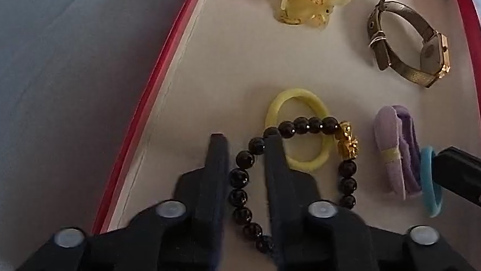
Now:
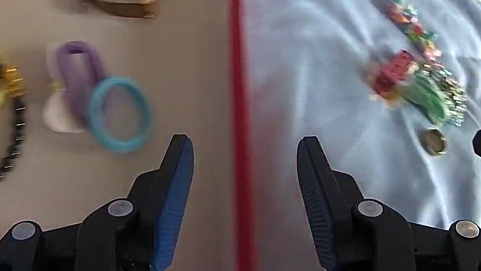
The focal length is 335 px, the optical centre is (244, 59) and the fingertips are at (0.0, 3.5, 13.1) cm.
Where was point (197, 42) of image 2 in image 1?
[457, 116]
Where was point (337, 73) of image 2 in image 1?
out of view
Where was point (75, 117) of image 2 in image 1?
[406, 185]
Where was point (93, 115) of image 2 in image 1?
[428, 184]
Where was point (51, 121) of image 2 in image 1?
[396, 189]
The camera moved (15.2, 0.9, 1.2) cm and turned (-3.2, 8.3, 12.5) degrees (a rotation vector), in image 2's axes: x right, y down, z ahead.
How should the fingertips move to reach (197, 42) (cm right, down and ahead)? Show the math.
Same point in image 1: (457, 116)
Lens distortion: too large to triangulate
Estimated depth ≈ 20.7 cm
Right of the camera = (x - centre x) × depth / focal length = (197 - 244) × 20.7 / 335 = -2.9 cm
Down from the camera = (y - centre y) × depth / focal length = (42 - 59) × 20.7 / 335 = -1.1 cm
From the fingertips = (right, down, depth) - fingertips = (-2.9, -1.1, 20.7) - (0.0, 3.5, 13.1) = (-2.9, -4.6, 7.6) cm
Between the fingers? no
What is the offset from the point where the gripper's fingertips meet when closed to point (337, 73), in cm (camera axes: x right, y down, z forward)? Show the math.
Same point in image 1: out of view, so can't triangulate
Estimated depth ≈ 23.2 cm
Right of the camera ≈ 6.6 cm
Down from the camera ≈ 0.9 cm
From the fingertips = (right, down, depth) - fingertips = (6.6, 0.9, 23.2) - (0.0, 3.5, 13.1) = (6.6, -2.6, 10.1) cm
Between the fingers? no
